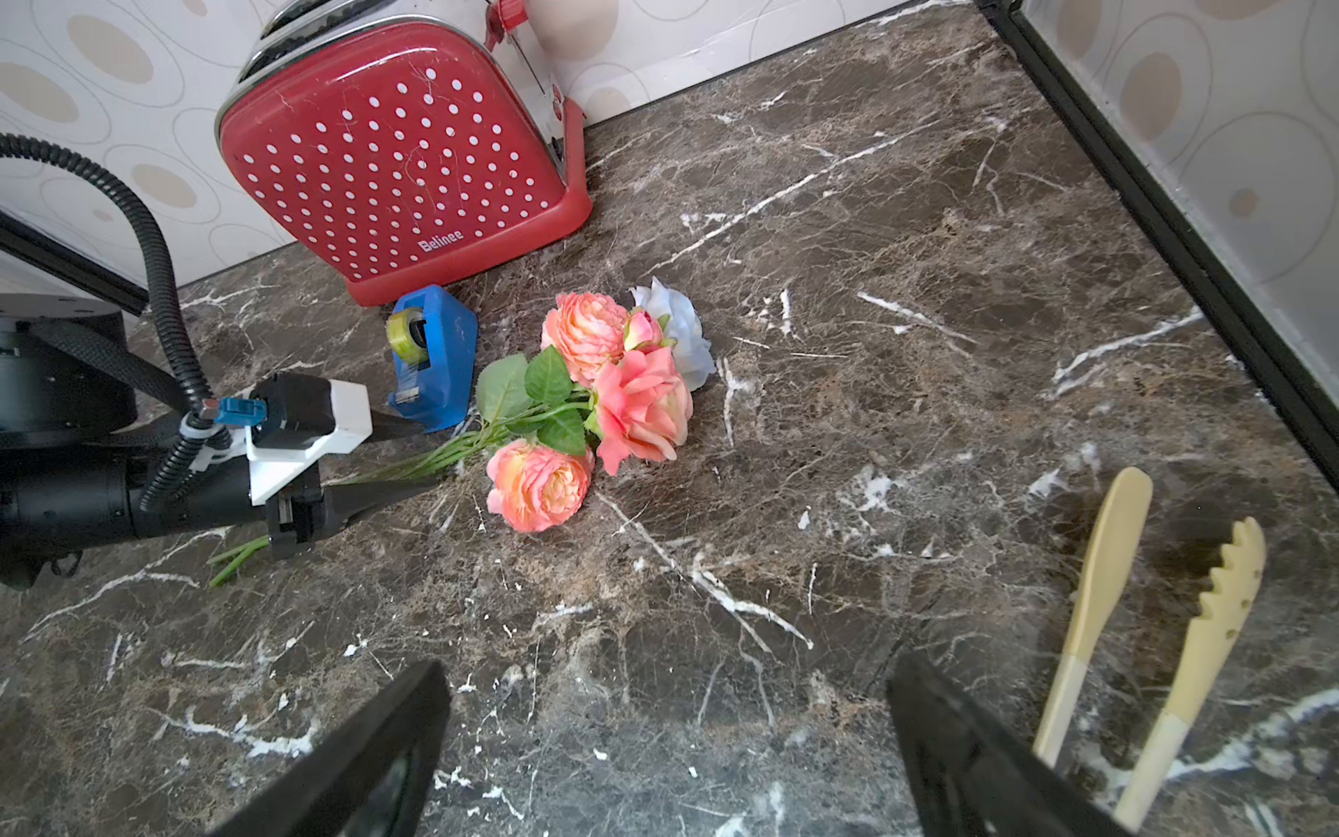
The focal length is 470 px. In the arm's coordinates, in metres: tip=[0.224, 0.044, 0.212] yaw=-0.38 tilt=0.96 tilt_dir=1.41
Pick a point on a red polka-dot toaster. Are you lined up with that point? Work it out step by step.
Red polka-dot toaster: at (397, 126)
Going straight down, the gripper lands at: (776, 674)
Error right in the image ≈ -0.236 m
Error up in the image ≈ 0.345 m
Image right, in the arm's axes = (cos(yaw), sin(yaw)) = (cos(-0.38), sin(-0.38)) = (0.929, -0.371)
Image up, in the arm's axes = (-sin(yaw), cos(yaw)) = (0.371, 0.929)
Move = error right × image right + error up × image up = -0.236 × (0.929, -0.371) + 0.345 × (0.371, 0.929) = (-0.091, 0.408) m
New position = tip + move = (0.224, 0.044) + (-0.091, 0.408) = (0.133, 0.452) m
Distance to move = √((-0.091)² + 0.408²) = 0.418 m
Lined up (within 0.02 m)? 0.418 ≥ 0.02, so no
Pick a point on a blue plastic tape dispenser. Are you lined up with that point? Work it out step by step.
Blue plastic tape dispenser: at (429, 326)
Going straight down, the gripper lands at: (776, 674)
Error right in the image ≈ -0.270 m
Error up in the image ≈ 0.251 m
Image right, in the arm's axes = (cos(yaw), sin(yaw)) = (cos(-0.38), sin(-0.38)) = (0.929, -0.371)
Image up, in the arm's axes = (-sin(yaw), cos(yaw)) = (0.371, 0.929)
Move = error right × image right + error up × image up = -0.270 × (0.929, -0.371) + 0.251 × (0.371, 0.929) = (-0.158, 0.333) m
New position = tip + move = (0.224, 0.044) + (-0.158, 0.333) = (0.066, 0.377) m
Distance to move = √((-0.158)² + 0.333²) = 0.369 m
Lined up (within 0.02 m)? 0.369 ≥ 0.02, so no
